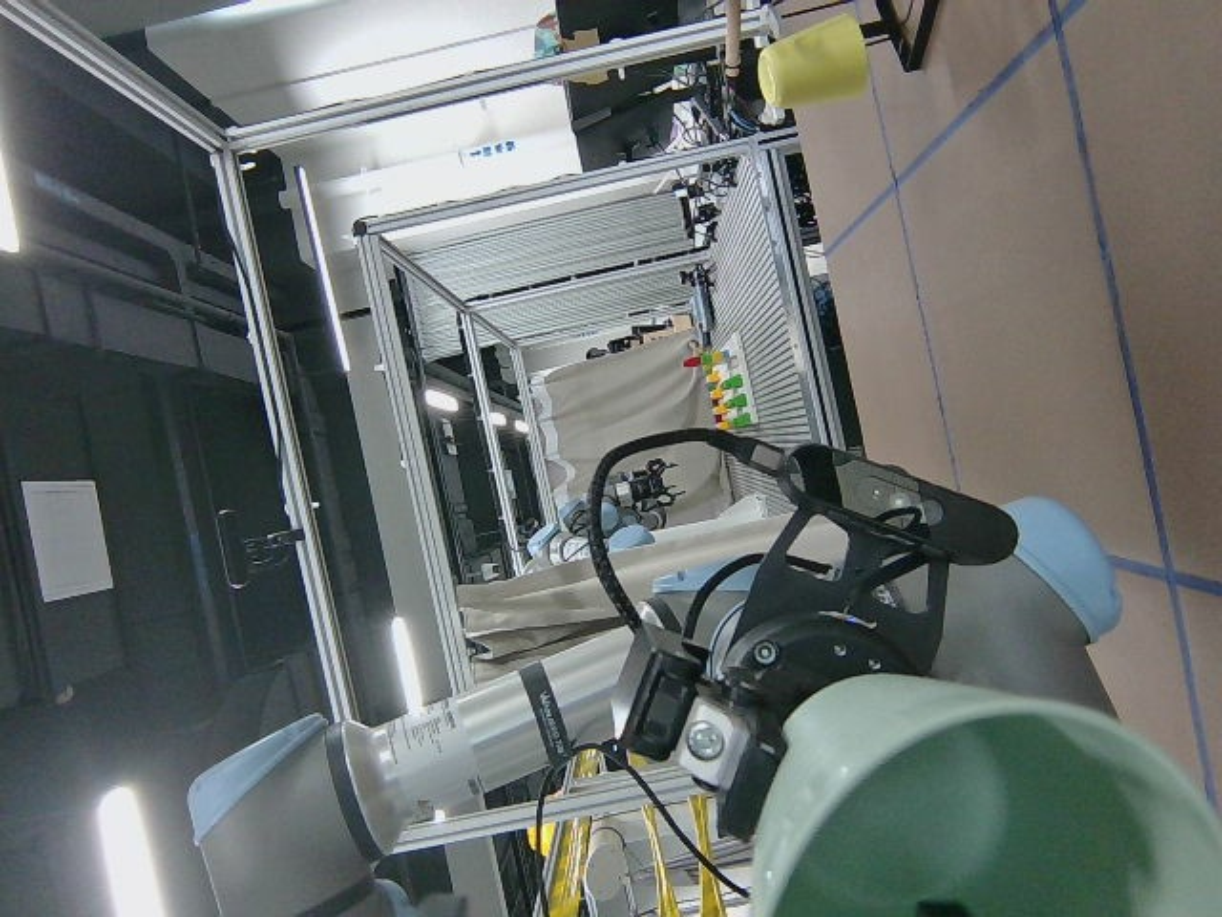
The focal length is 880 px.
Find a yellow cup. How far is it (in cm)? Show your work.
Pixel: (816, 65)
Edge pixels: (758, 73), (864, 51)
Apparent size = √((864 - 758)² + (73 - 51)²) = 108 px
Physical size ≈ 9.7 cm
Depth = focal length · physical size / apparent size = 880 · 9.7 / 108 = 79.0 cm
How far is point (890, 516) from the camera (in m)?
0.350
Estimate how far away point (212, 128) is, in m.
1.376
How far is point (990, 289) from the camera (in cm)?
82.8
